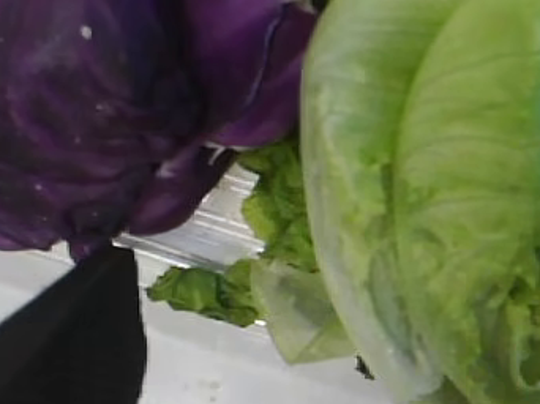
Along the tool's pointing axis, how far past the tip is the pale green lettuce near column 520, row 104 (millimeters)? 11 mm ahead.
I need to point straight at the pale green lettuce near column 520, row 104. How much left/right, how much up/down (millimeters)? Move 24 mm right and 30 mm up to align with the pale green lettuce near column 520, row 104.
